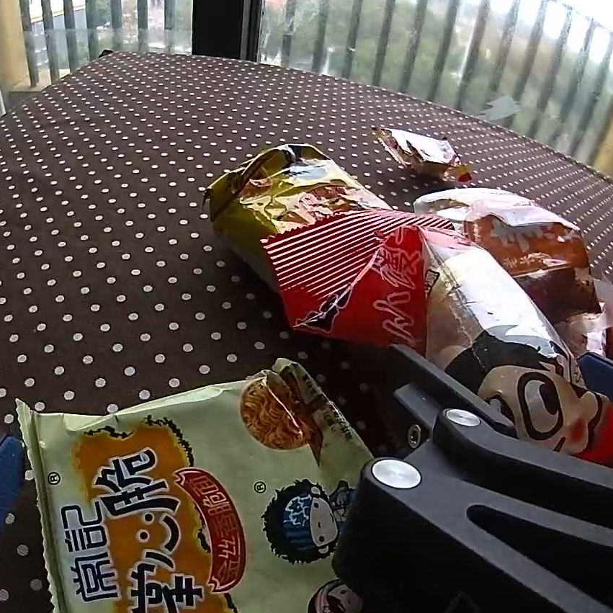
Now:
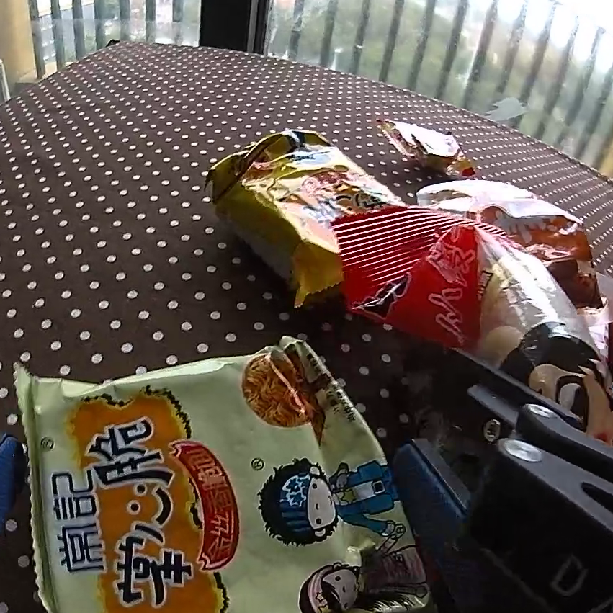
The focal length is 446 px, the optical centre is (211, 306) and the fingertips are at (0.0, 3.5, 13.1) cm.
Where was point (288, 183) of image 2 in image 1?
[285, 200]
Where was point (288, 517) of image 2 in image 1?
[292, 537]
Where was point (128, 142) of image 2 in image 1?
[124, 158]
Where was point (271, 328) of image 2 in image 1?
[272, 347]
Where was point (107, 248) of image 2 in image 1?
[107, 269]
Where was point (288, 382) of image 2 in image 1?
[285, 404]
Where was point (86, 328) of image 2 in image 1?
[89, 352]
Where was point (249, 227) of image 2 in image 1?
[246, 246]
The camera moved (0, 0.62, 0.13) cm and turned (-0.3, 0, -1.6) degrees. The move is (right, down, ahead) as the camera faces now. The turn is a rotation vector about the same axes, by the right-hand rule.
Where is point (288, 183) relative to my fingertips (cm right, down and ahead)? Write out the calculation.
Match in image 1: (285, 200)
Lens distortion: too large to triangulate
Estimated depth ≈ 16.0 cm
Right of the camera ≈ 2.9 cm
Down from the camera ≈ -4.6 cm
Offset = (right, down, depth) - fingertips = (2.9, -4.6, 16.0) - (0.0, 3.5, 13.1) = (2.9, -8.1, 2.9) cm
Would the fingertips close on that exact spot? no
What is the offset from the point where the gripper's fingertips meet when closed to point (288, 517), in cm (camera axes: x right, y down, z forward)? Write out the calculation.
Match in image 1: (292, 537)
Lens distortion: too large to triangulate
Estimated depth ≈ 9.2 cm
Right of the camera ≈ 1.7 cm
Down from the camera ≈ 4.8 cm
Offset = (right, down, depth) - fingertips = (1.7, 4.8, 9.2) - (0.0, 3.5, 13.1) = (1.7, 1.3, -3.9) cm
Would the fingertips close on that exact spot? maybe
